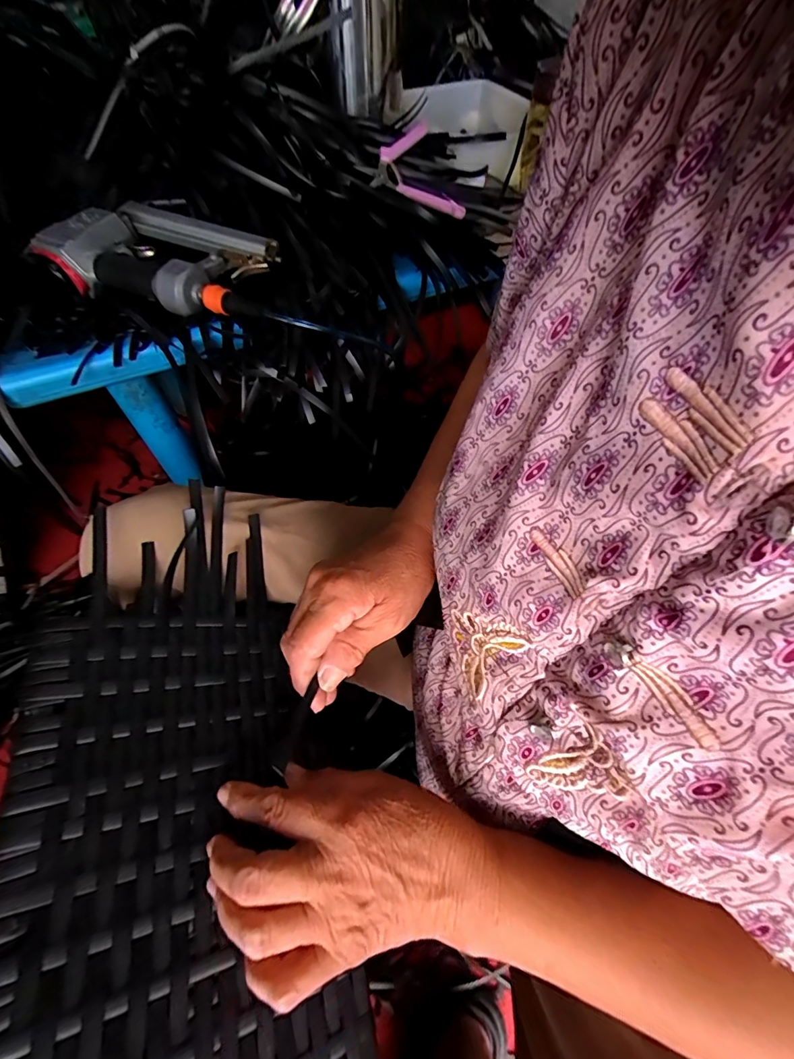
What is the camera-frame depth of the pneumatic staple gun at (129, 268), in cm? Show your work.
Opposite edges: (43, 229), (256, 273)
True size across the view: about 25.8 cm
Apparent size = sqrt((256 - 43)^2 + (273 - 229)^2) = 217 px
Focal length: about 430 px
Depth = focal length * true size / apparent size = 430 * 25.8 / 217 = 51.1 cm
